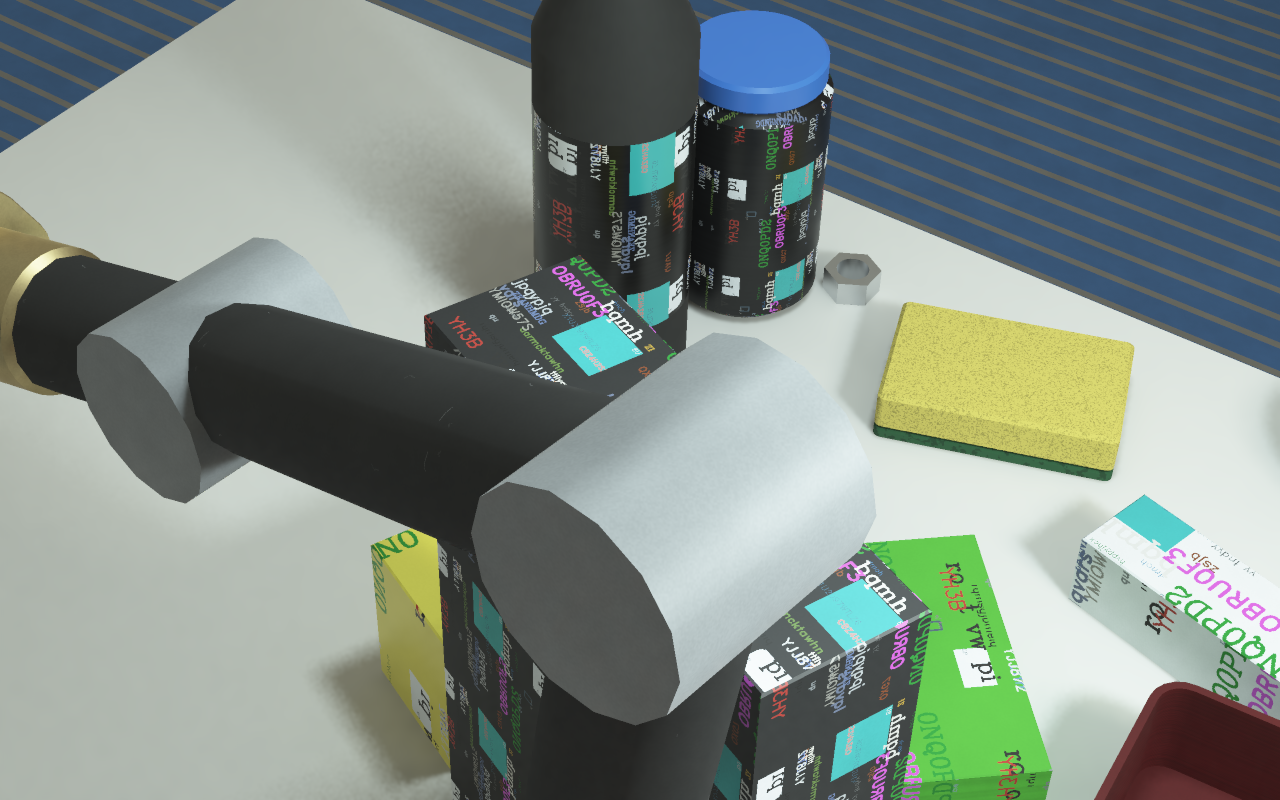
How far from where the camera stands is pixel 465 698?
81.6 cm

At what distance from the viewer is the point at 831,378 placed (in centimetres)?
108.8

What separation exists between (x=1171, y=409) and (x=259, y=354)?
0.592m

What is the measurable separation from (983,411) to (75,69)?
1.638m

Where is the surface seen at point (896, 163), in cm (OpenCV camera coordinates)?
(27.2, -25.1, 232.6)

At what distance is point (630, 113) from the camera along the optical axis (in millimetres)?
963

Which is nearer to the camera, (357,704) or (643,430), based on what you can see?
(643,430)

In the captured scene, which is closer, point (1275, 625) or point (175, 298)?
point (175, 298)

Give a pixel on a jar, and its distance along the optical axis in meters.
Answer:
(758,162), 1.047 meters

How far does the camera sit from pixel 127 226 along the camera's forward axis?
1165mm

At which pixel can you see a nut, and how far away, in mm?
[851, 279], 1124 mm

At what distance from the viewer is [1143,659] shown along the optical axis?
95.7 cm

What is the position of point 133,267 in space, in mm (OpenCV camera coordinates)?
(-263, -69, 1140)

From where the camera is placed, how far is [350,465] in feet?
1.826

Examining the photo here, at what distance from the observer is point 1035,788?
32.54 inches

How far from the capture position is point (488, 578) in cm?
47.3

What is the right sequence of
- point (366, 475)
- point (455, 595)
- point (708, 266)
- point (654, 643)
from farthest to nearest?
point (708, 266), point (455, 595), point (366, 475), point (654, 643)

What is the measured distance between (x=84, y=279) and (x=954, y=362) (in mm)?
488

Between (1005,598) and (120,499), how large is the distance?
1.339 feet
